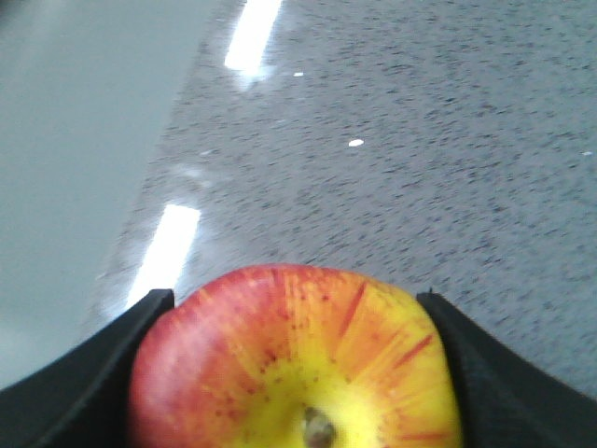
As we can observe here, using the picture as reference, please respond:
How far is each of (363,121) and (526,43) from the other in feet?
0.411

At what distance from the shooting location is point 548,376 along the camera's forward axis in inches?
3.19

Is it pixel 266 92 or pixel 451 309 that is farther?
pixel 266 92

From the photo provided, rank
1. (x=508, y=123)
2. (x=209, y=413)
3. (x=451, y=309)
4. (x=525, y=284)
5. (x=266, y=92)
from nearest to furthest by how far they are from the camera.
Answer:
(x=209, y=413), (x=451, y=309), (x=525, y=284), (x=508, y=123), (x=266, y=92)

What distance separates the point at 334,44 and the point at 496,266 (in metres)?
0.186

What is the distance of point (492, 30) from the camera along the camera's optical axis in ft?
1.056

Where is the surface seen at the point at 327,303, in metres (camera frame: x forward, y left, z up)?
(0.087, -0.006, -0.018)

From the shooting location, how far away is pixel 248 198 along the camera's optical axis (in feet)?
0.945

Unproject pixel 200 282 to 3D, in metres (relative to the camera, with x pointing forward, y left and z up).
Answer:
(0.269, 0.057, -0.043)

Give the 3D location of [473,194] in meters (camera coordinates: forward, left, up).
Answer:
(0.276, -0.104, 0.008)

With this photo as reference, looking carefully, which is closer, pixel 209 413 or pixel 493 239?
pixel 209 413

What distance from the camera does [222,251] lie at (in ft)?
0.904

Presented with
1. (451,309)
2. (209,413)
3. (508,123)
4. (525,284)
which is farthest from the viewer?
(508,123)

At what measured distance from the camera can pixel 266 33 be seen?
0.339 m

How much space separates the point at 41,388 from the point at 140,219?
22.1 cm

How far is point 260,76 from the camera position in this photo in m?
0.325

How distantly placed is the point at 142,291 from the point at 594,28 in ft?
1.120

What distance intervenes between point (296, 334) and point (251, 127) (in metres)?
0.240

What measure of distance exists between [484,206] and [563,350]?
8.5 centimetres

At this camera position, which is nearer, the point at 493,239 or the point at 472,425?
the point at 472,425

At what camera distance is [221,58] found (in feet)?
1.094

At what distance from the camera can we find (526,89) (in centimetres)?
30.1

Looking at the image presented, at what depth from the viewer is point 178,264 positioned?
10.82 inches
